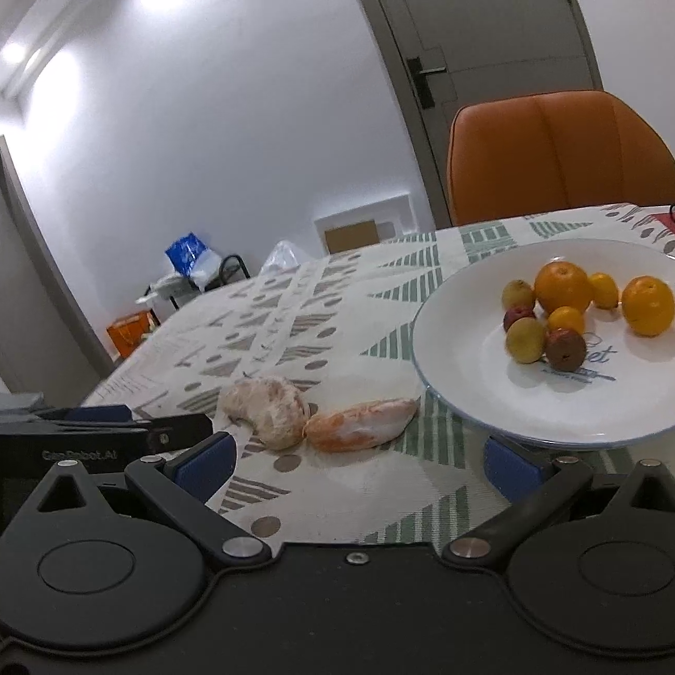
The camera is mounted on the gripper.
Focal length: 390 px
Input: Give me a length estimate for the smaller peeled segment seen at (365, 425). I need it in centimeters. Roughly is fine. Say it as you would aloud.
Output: Six centimetres
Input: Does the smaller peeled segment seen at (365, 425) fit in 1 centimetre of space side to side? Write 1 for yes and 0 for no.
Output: 0
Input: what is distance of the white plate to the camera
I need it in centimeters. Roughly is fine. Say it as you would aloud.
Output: Seventeen centimetres
